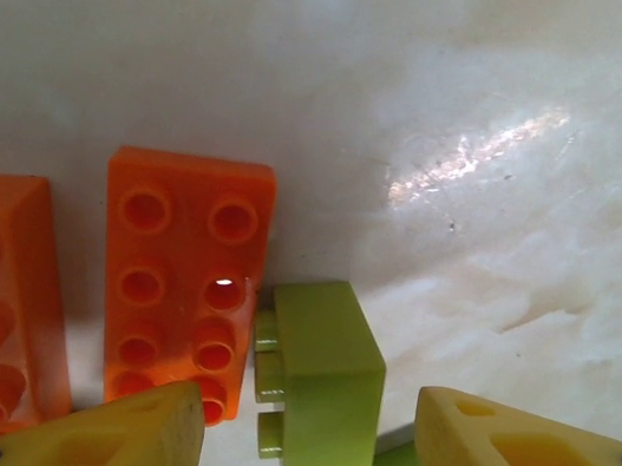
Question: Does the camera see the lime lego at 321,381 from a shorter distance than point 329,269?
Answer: Yep.

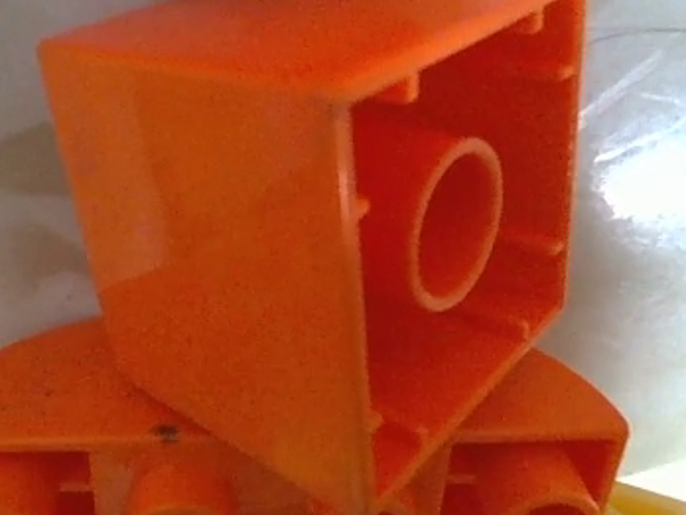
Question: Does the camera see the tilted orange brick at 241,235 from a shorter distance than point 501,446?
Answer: Yep.

